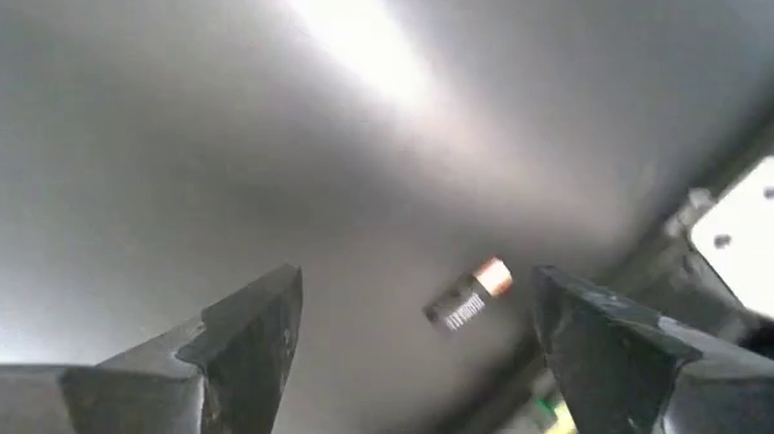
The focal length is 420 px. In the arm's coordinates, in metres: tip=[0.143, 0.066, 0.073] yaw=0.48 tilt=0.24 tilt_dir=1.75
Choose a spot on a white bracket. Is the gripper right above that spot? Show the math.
White bracket: pixel (741, 222)
Going straight down, the gripper lands at: (380, 227)
Error right in the image ~ 0.163 m
Error up in the image ~ 0.004 m
Image right, in the arm's axes = (cos(yaw), sin(yaw)) = (cos(0.48), sin(0.48)) = (0.887, 0.462)
Image up, in the arm's axes = (-sin(yaw), cos(yaw)) = (-0.462, 0.887)
Move = error right * image right + error up * image up = 0.163 * (0.887, 0.462) + 0.004 * (-0.462, 0.887) = (0.143, 0.079) m
Goal = tip + move = (0.143, 0.066) + (0.143, 0.079) = (0.286, 0.145) m
Distance to move = sqrt(0.143**2 + 0.079**2) = 0.163 m
Lined up (within 0.02 m)? 0.163 >= 0.02, so no
